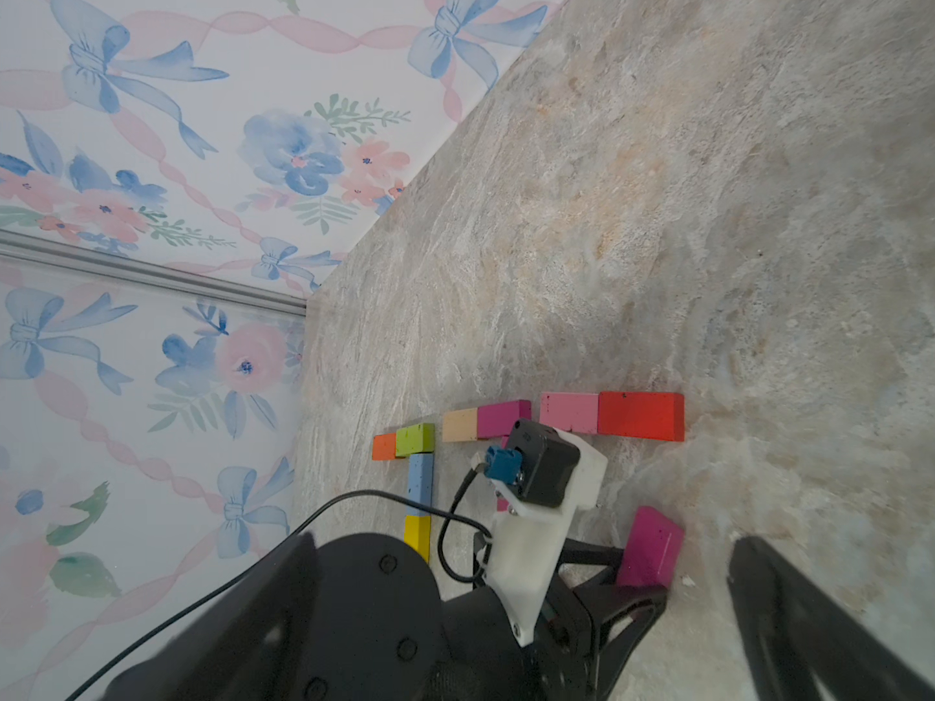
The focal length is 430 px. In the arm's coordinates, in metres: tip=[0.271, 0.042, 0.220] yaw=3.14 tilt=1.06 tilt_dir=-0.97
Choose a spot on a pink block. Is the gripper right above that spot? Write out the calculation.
Pink block: at (656, 537)
Where the gripper would land: (812, 514)
Offset right in the image ≈ -0.087 m
Offset up in the image ≈ -0.017 m
Image right, in the arm's axes = (cos(yaw), sin(yaw)) = (cos(3.14), sin(3.14)) = (-1.000, 0.002)
Image up, in the arm's axes = (-sin(yaw), cos(yaw)) = (-0.002, -1.000)
Move = offset right × image right + offset up × image up = -0.087 × (-1.000, 0.002) + (-0.017) × (-0.002, -1.000) = (0.087, 0.017) m
Target = tip + move = (0.271, 0.042) + (0.087, 0.017) = (0.358, 0.059) m
Distance to move = √(0.087² + 0.017²) = 0.089 m
Lined up (within 0.02 m)? 0.089 ≥ 0.02, so no
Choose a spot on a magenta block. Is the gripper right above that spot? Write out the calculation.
Magenta block: at (496, 416)
Where the gripper would land: (812, 514)
Offset right in the image ≈ -0.248 m
Offset up in the image ≈ 0.068 m
Image right, in the arm's axes = (cos(yaw), sin(yaw)) = (cos(3.14), sin(3.14)) = (-1.000, 0.002)
Image up, in the arm's axes = (-sin(yaw), cos(yaw)) = (-0.002, -1.000)
Move = offset right × image right + offset up × image up = -0.248 × (-1.000, 0.002) + 0.068 × (-0.002, -1.000) = (0.248, -0.068) m
Target = tip + move = (0.271, 0.042) + (0.248, -0.068) = (0.519, -0.026) m
Distance to move = √(0.248² + (-0.068)²) = 0.257 m
Lined up (within 0.02 m)? 0.257 ≥ 0.02, so no
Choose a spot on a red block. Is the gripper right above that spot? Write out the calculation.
Red block: at (634, 414)
Where the gripper would land: (812, 514)
Offset right in the image ≈ -0.097 m
Offset up in the image ≈ 0.057 m
Image right, in the arm's axes = (cos(yaw), sin(yaw)) = (cos(3.14), sin(3.14)) = (-1.000, 0.002)
Image up, in the arm's axes = (-sin(yaw), cos(yaw)) = (-0.002, -1.000)
Move = offset right × image right + offset up × image up = -0.097 × (-1.000, 0.002) + 0.057 × (-0.002, -1.000) = (0.097, -0.057) m
Target = tip + move = (0.271, 0.042) + (0.097, -0.057) = (0.368, -0.015) m
Distance to move = √(0.097² + (-0.057)²) = 0.113 m
Lined up (within 0.02 m)? 0.113 ≥ 0.02, so no
